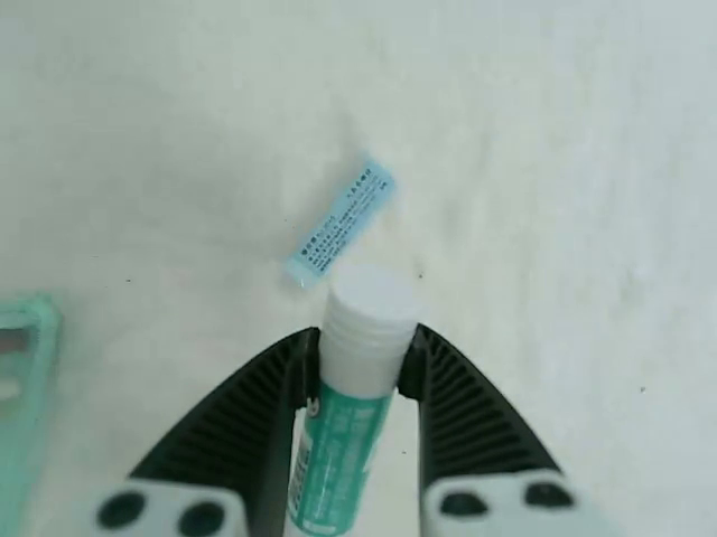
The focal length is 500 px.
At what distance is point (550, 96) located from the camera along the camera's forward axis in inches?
8.38

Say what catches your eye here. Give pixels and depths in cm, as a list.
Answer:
- glue stick [357, 379]: 12.2 cm

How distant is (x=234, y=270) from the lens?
0.238 metres

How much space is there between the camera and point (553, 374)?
229mm

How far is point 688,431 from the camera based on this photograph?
22.6 cm

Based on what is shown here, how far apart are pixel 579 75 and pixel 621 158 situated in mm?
39

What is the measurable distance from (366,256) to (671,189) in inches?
5.22

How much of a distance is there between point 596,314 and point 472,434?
0.505 feet

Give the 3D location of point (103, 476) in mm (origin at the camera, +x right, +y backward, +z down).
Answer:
(-135, -258, 106)

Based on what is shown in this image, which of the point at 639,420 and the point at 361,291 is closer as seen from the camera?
the point at 361,291

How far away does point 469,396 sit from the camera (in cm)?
10.6

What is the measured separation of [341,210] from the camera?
219 millimetres

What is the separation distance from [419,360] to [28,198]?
22.2 centimetres

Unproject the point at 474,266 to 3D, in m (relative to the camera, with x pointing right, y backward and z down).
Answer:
(0.047, -0.227, -0.001)

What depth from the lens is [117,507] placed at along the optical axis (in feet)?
0.230

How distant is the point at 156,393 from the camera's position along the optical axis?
0.250 metres

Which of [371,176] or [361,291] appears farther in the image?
[371,176]
